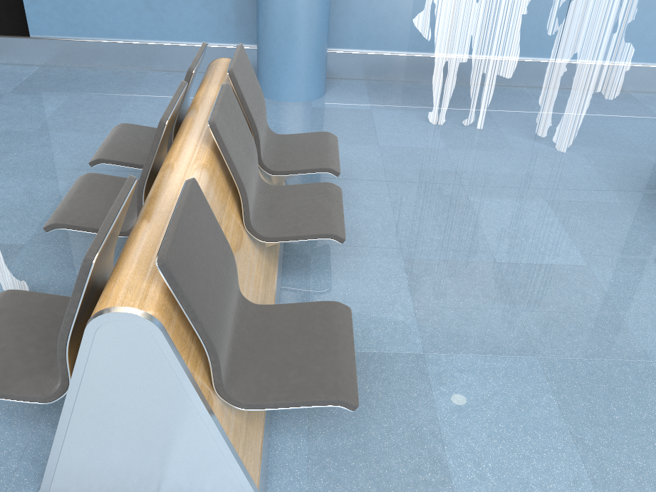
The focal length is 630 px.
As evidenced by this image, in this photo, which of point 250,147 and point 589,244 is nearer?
point 250,147

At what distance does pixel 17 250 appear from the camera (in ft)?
10.5

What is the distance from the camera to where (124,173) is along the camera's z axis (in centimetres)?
399

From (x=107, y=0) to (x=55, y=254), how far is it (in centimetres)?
319

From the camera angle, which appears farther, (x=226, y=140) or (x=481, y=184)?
(x=481, y=184)

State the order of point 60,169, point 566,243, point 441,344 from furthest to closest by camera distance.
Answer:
point 60,169 > point 566,243 > point 441,344

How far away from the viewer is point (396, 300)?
3022 mm

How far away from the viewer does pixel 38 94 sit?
5.09 metres

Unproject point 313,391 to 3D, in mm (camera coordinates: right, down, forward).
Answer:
(-46, 447, 1927)

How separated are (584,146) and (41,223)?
3.79 m

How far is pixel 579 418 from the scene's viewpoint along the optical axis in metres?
2.45

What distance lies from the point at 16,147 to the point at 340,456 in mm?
3264

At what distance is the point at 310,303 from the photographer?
7.55 ft

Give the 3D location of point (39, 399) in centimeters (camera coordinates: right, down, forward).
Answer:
(-87, 46, 187)

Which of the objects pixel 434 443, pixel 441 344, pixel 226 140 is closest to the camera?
pixel 434 443

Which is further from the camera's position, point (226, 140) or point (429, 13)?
point (429, 13)

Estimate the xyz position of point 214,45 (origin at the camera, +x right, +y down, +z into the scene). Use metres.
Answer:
(-1.02, -1.79, 5.66)

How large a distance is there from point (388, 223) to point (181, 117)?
1.28 metres

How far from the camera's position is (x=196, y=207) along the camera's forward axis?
1958 millimetres

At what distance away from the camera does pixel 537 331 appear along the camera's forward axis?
2.88m

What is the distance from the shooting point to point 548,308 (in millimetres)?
3037

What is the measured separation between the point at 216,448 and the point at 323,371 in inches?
15.8

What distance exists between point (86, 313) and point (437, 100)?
362cm
